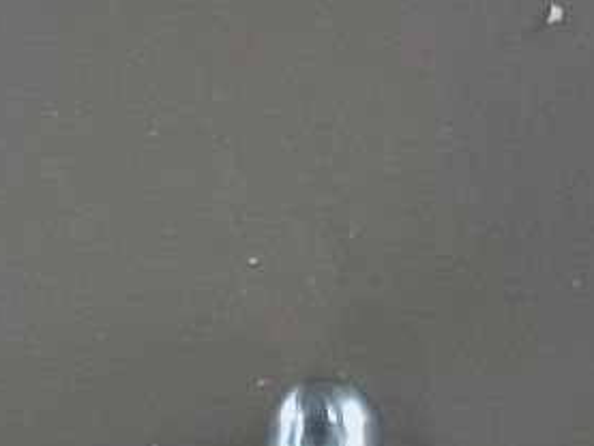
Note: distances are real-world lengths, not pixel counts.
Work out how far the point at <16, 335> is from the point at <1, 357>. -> Somewhere around 0.6 centimeters.
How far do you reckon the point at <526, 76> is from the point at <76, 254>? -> Looks like 11.1 centimeters.
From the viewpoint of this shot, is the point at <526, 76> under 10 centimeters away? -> no
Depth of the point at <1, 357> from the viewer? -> It's roughly 23.3 centimeters from the lens.
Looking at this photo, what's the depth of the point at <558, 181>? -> The camera is 21.9 centimeters from the point at <558, 181>.
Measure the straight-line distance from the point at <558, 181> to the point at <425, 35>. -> Roughly 4.4 centimeters in a straight line.
